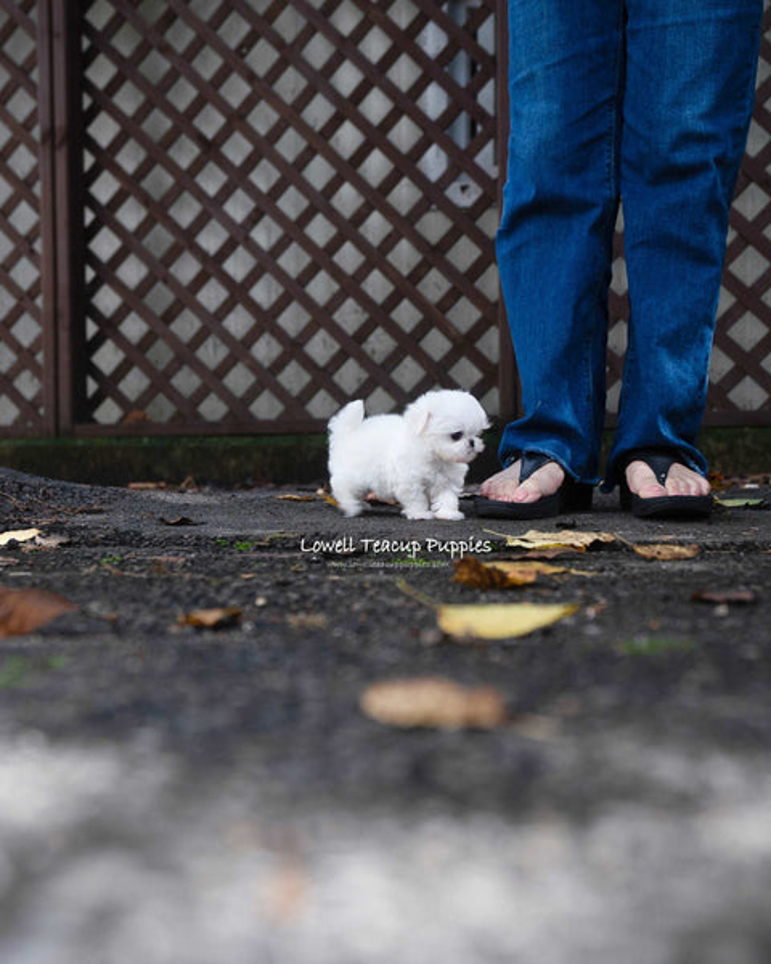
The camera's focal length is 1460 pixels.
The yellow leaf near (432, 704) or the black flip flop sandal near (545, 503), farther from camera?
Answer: the black flip flop sandal
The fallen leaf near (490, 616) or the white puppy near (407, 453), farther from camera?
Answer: the white puppy
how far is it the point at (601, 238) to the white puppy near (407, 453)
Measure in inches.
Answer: 14.4 inches
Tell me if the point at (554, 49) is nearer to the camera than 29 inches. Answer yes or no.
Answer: no
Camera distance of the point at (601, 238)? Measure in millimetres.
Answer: 1834 millimetres
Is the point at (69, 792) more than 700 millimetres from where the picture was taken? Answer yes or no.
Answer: yes
